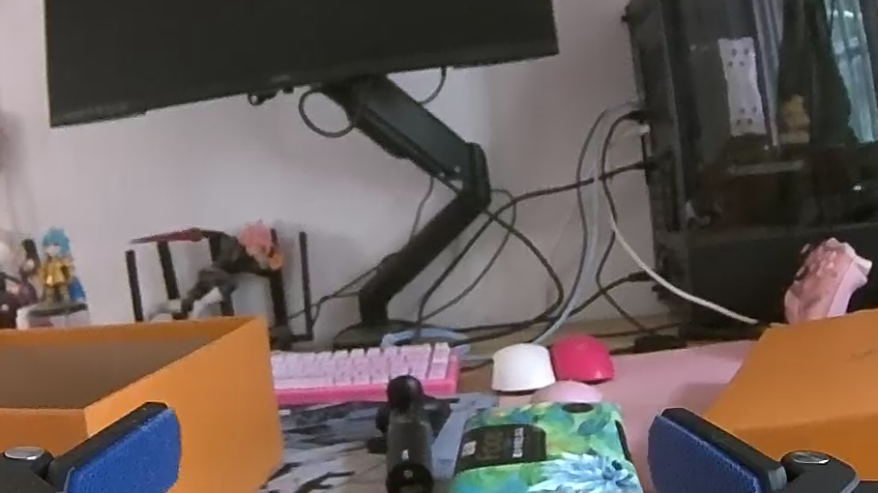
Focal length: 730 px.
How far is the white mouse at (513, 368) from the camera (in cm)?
68.1
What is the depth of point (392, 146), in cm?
89.7
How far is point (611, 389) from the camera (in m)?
0.61
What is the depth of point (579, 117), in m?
0.95
